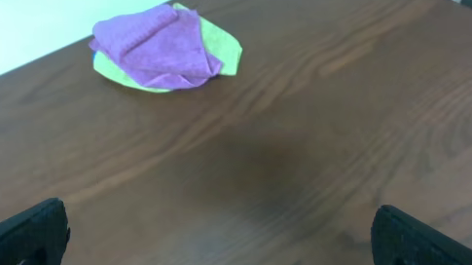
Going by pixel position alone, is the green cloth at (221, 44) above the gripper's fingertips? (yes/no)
Yes.
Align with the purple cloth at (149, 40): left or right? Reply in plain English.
Should be left.
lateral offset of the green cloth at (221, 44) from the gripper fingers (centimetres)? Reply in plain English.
My estimate is 0.4 cm to the right.
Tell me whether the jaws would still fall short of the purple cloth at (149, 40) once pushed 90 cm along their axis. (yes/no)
no
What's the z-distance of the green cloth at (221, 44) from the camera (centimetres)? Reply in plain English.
Around 49.0 cm.
